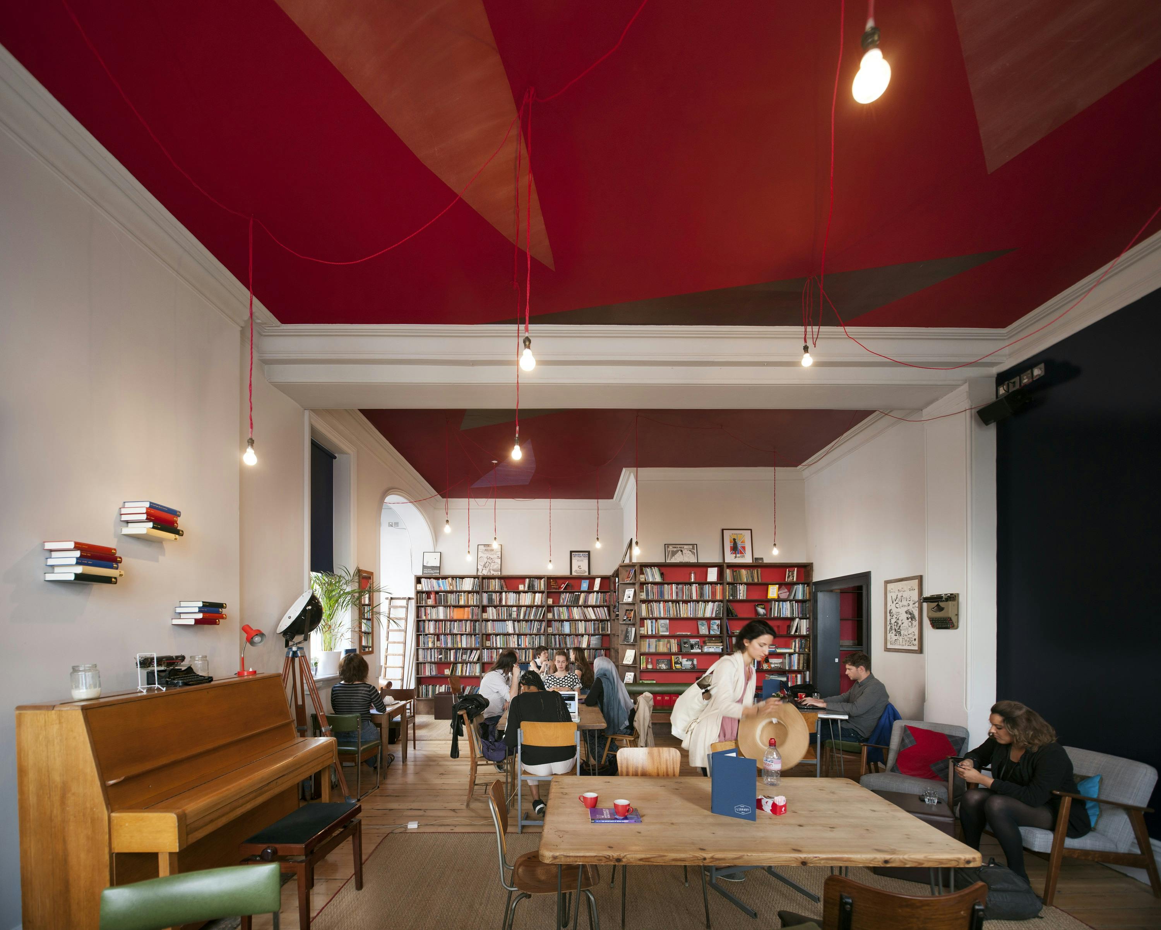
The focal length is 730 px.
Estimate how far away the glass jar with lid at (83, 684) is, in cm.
316.8
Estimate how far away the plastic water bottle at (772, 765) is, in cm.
333.2
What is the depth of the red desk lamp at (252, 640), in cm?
513.3
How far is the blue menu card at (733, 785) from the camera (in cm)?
298.2
